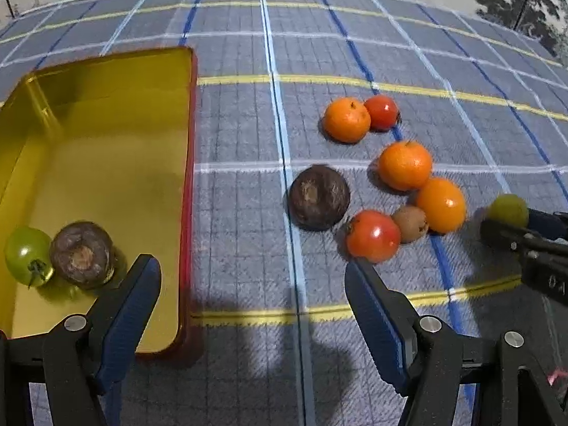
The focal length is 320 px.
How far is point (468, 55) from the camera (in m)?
0.379
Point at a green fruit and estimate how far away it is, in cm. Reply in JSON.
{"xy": [25, 248], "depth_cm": 15.1}
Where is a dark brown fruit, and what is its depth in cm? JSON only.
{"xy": [320, 192], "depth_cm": 19.1}
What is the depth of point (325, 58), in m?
0.335
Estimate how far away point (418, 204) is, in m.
0.196
